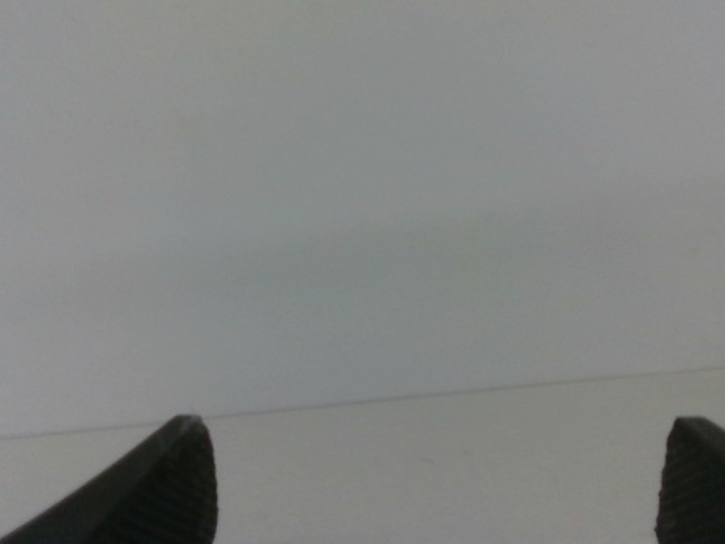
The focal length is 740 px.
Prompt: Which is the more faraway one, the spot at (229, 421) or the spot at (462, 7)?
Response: spot at (229, 421)

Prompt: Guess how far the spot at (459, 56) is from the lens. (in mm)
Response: 554

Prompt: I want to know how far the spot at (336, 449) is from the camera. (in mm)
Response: 614

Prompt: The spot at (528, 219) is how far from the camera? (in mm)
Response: 599

